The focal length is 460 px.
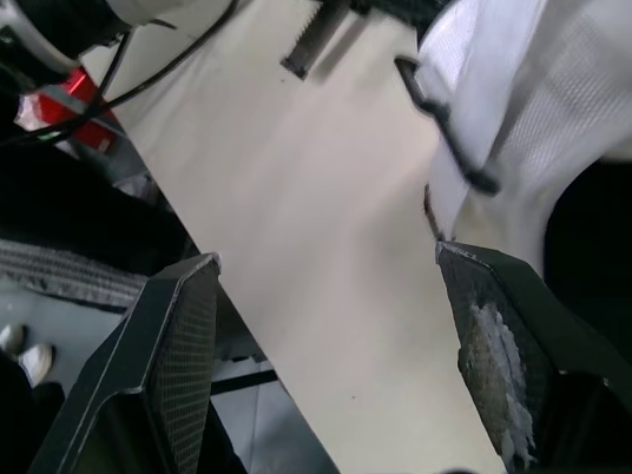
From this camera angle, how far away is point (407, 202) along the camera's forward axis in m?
0.194

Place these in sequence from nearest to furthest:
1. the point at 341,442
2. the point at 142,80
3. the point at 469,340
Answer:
the point at 469,340 < the point at 341,442 < the point at 142,80

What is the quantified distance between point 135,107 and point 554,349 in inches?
12.65

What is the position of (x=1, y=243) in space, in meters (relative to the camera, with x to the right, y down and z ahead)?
(-0.467, 0.010, 0.663)

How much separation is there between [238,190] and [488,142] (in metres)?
0.159

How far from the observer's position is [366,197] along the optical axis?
0.674ft

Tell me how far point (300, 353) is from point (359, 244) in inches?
2.09

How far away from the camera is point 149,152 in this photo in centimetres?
29.9

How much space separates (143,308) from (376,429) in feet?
0.413

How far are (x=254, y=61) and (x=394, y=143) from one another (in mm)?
117

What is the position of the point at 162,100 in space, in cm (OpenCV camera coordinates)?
(-10.5, -9.3, 30.7)

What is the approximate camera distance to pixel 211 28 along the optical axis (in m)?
0.294

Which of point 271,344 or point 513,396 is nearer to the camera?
point 513,396

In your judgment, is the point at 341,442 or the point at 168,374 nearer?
the point at 168,374

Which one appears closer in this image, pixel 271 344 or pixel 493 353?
pixel 493 353

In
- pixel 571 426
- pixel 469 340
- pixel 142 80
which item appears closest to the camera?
pixel 571 426

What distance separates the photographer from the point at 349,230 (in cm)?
20.5

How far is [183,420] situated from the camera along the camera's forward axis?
7.2 cm

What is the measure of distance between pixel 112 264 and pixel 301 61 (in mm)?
706

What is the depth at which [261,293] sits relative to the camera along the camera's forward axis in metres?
0.221

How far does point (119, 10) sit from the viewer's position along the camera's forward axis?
0.233 m

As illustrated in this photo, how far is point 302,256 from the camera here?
215mm

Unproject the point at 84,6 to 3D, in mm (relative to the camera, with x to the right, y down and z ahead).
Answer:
(-119, -118, 227)
